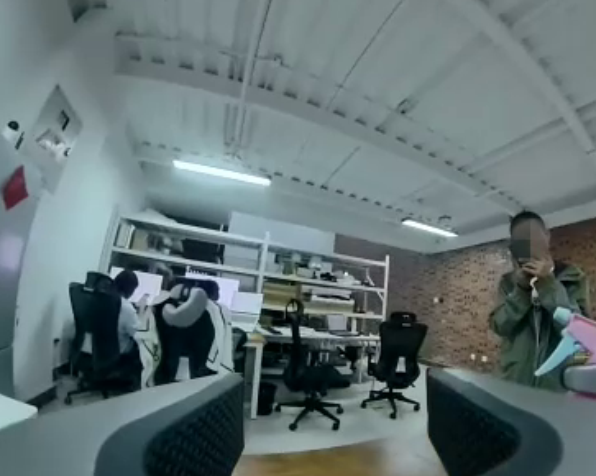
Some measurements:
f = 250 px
Q: Depth reading at the point at (242, 311), in metres?
A: ~2.48 metres
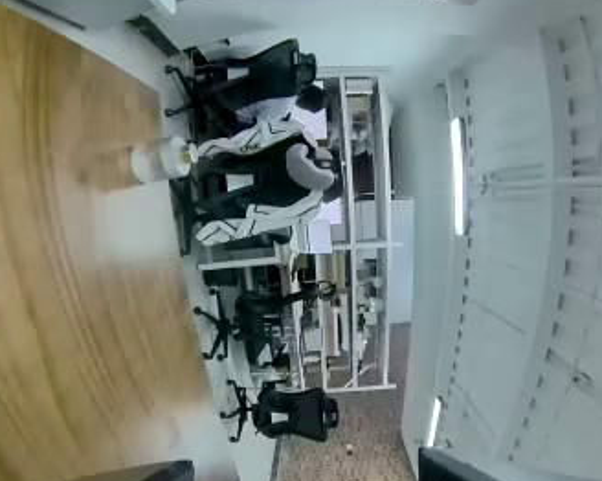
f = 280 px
Q: Depth reading at the point at (281, 469), in metres?
A: ~3.32 metres
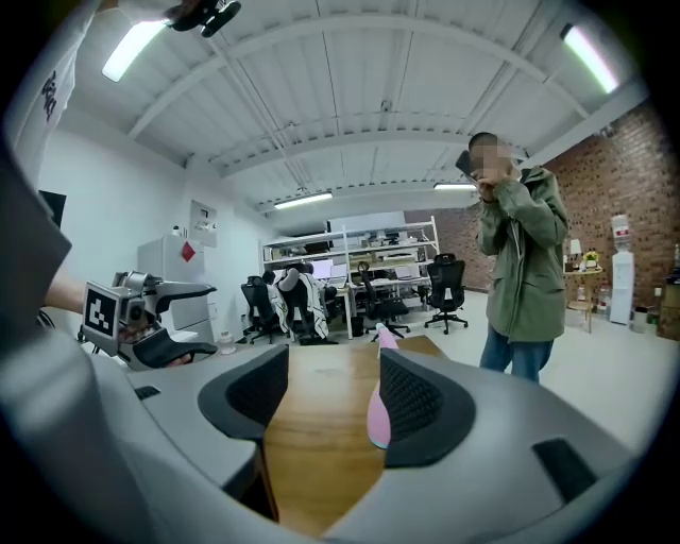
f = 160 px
Q: Depth reading at the point at (299, 307), in metres?
A: ~1.74 metres
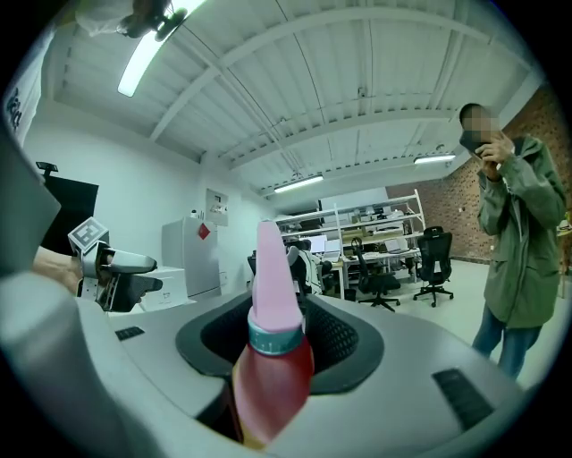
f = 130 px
Q: Depth reading at the point at (363, 267), in metres?
A: ~1.65 metres
